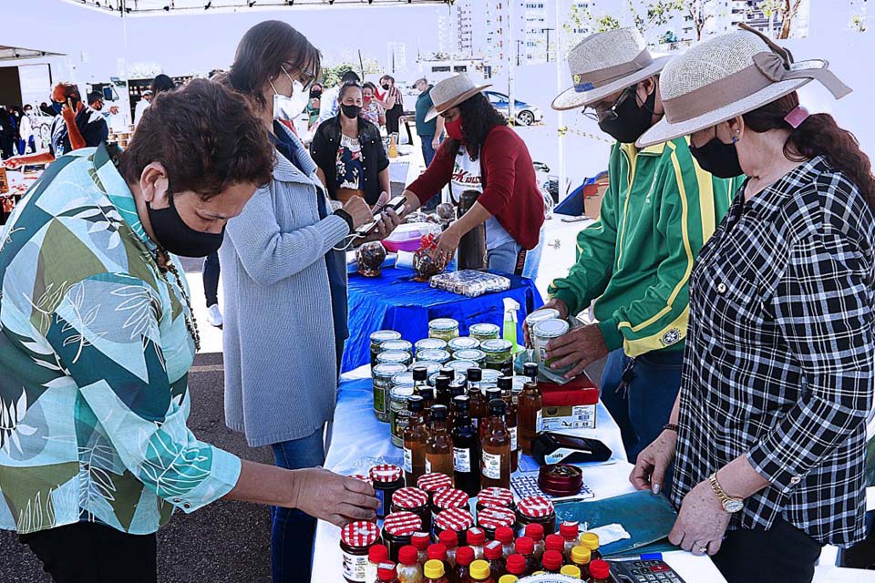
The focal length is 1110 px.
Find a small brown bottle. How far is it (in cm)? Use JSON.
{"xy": [415, 441], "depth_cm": 204.7}
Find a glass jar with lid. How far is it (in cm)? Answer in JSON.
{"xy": [384, 387], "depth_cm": 240.9}
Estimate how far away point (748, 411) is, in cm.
191.8
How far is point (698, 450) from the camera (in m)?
2.054
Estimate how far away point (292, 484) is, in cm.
191.7
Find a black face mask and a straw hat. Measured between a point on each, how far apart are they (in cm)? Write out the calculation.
Black face mask: at (180, 233), depth ≈ 183.8 cm
Straw hat: at (729, 83), depth ≈ 190.6 cm
Gap in the image plane ≈ 95.9 cm
Depth gap = 190.6 − 183.8 = 6.8 cm
Total distance = √(gap in the image plane² + depth gap²) = √(95.9² + 6.8²) = 96.1 cm
